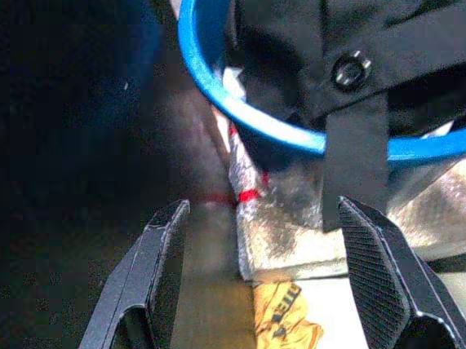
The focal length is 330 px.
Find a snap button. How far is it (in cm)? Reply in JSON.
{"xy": [351, 71], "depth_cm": 19.1}
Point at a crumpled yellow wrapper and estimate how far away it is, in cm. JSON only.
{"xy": [287, 326], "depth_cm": 61.9}
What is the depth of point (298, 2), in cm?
21.5
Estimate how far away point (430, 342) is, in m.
0.07
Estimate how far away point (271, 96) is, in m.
0.26
